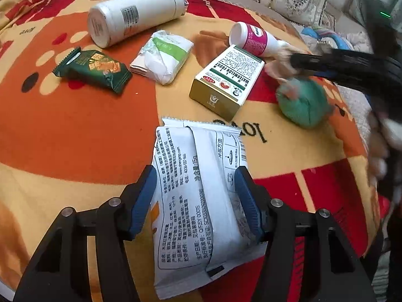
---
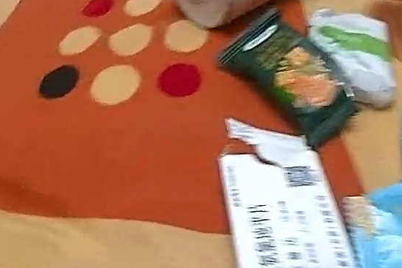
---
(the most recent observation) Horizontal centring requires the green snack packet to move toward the left.
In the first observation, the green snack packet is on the left.
